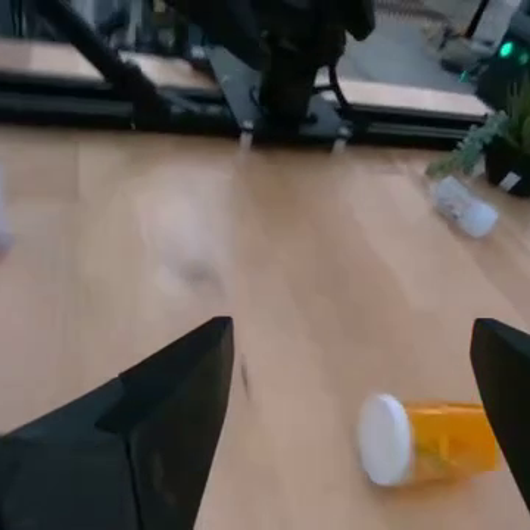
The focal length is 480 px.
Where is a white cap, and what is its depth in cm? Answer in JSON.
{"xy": [383, 417], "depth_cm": 25.3}
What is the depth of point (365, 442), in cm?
26.4
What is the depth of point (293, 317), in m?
0.337
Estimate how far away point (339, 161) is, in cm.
52.1
